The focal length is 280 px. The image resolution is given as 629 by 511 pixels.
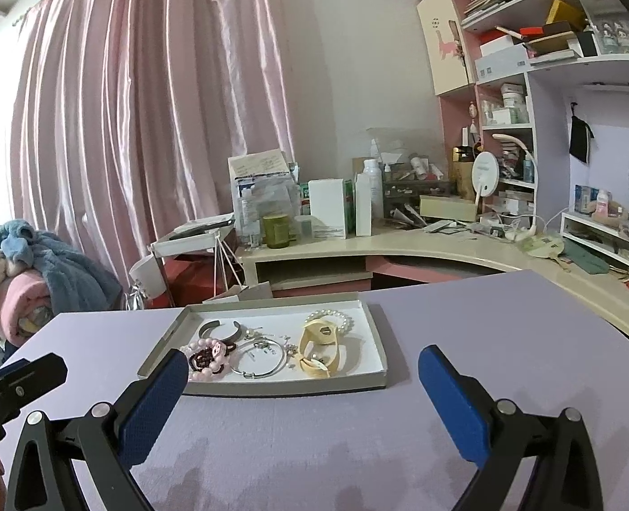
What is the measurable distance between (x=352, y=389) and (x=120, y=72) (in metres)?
1.372

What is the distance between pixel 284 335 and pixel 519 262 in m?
0.607

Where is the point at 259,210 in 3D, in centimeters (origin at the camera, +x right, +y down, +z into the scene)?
(-16.6, -13.7, 82.0)

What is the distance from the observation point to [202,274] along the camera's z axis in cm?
82.9

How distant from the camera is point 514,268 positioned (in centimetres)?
54.8

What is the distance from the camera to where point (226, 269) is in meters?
0.760

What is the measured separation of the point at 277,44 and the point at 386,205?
783mm

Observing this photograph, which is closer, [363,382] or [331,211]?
[363,382]

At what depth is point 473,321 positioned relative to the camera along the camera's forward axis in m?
0.360

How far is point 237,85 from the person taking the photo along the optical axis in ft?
3.110

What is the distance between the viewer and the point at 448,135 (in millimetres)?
1110

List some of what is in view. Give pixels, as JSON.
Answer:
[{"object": "white pearl bracelet", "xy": [332, 317]}]

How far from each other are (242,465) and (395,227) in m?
0.893

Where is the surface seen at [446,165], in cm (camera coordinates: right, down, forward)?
(59.2, -41.1, 110.3)

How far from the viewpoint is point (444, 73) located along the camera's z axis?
929 millimetres

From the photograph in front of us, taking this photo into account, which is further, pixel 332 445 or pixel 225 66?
pixel 225 66

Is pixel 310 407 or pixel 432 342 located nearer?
pixel 310 407

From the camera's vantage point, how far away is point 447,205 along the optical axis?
912mm
